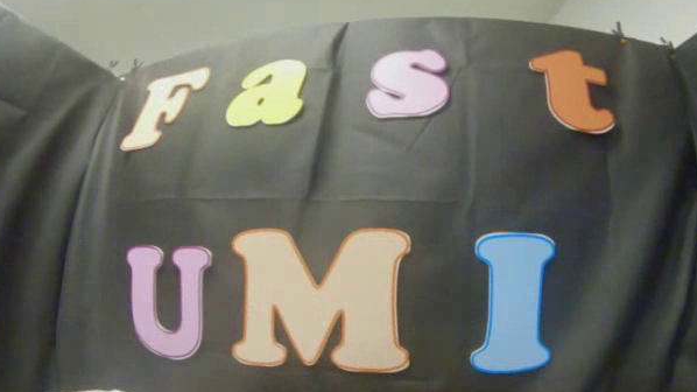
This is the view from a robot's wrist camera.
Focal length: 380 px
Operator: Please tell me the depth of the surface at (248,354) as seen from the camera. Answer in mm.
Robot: Estimated at 712 millimetres.
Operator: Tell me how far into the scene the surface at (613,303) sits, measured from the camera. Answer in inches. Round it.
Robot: Around 22 inches.
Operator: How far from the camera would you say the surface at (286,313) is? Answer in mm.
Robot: 726 millimetres or so.
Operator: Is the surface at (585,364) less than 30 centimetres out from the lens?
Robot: No.
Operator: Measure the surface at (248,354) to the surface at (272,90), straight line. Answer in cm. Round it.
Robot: Estimated: 74 centimetres.
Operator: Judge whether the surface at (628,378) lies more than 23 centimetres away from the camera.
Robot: Yes.
